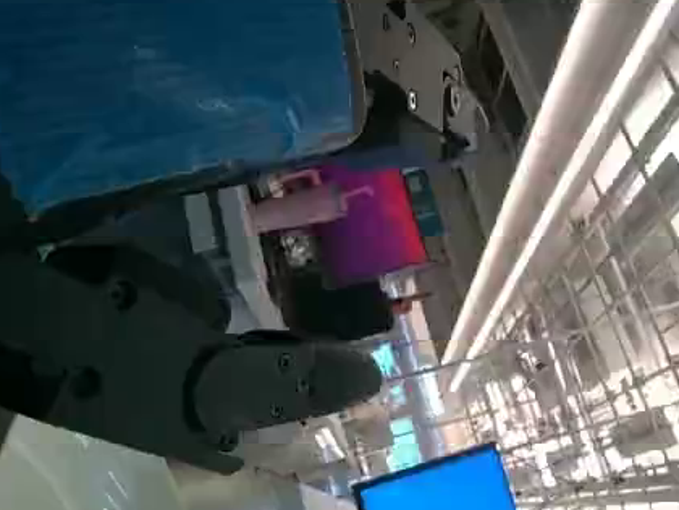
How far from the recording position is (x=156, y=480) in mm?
405

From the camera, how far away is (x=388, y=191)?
202.8 cm

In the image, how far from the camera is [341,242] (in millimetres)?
2056

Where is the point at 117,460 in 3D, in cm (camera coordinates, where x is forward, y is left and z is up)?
(38.7, 13.6, -12.6)

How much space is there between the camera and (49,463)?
360 mm

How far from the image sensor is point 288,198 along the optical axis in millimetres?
1721

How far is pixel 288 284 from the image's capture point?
84.32 inches

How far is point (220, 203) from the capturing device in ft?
5.325

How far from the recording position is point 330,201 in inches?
67.81

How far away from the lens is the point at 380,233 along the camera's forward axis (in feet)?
6.750
